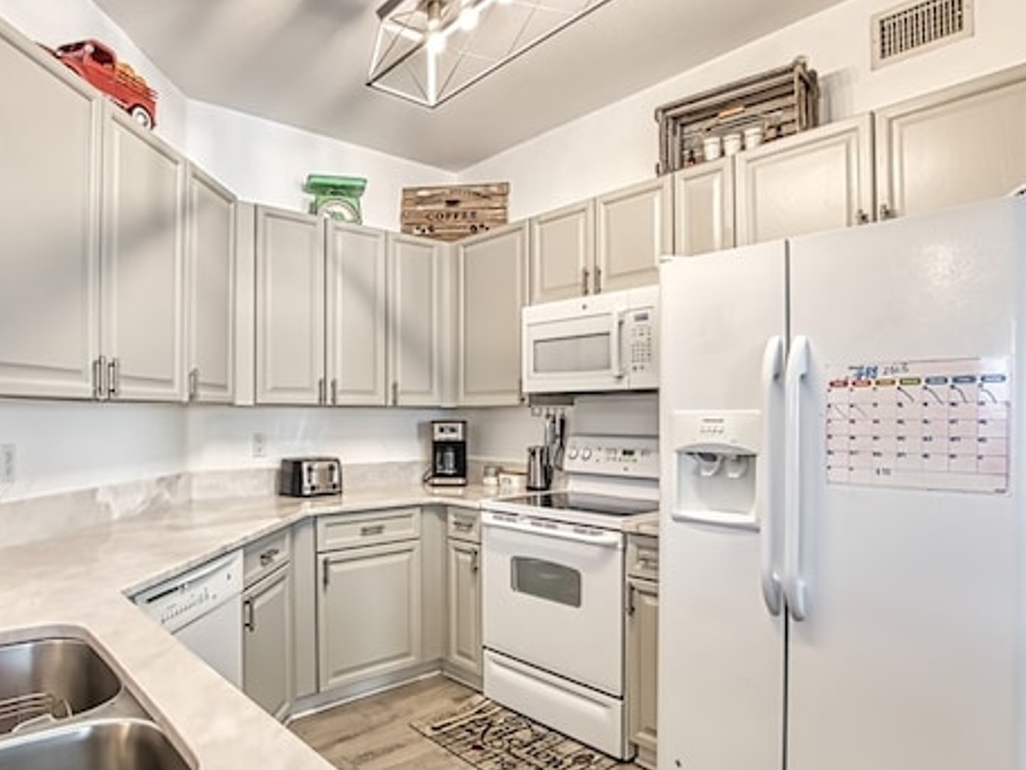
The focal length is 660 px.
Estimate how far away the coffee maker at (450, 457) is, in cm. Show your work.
Opposite edges: (448, 420), (448, 485)
Actual size ~ 37.7 cm
Apparent size = 485 - 420 = 65 px
Distance = focal length * actual size / apparent size = 660 * 37.7 / 65 = 382.8 cm
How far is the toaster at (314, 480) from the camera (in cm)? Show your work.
Opposite edges: (278, 478), (342, 476)
Actual size ~ 32.3 cm
Apparent size = sqrt((342 - 278)**2 + (478 - 476)**2) = 64 px
Distance = focal length * actual size / apparent size = 660 * 32.3 / 64 = 333.1 cm
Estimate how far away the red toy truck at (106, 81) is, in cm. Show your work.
Opposite edges: (57, 46), (157, 125)
Actual size ~ 40.2 cm
Apparent size = sqrt((157 - 57)**2 + (125 - 46)**2) = 127 px
Distance = focal length * actual size / apparent size = 660 * 40.2 / 127 = 208.9 cm
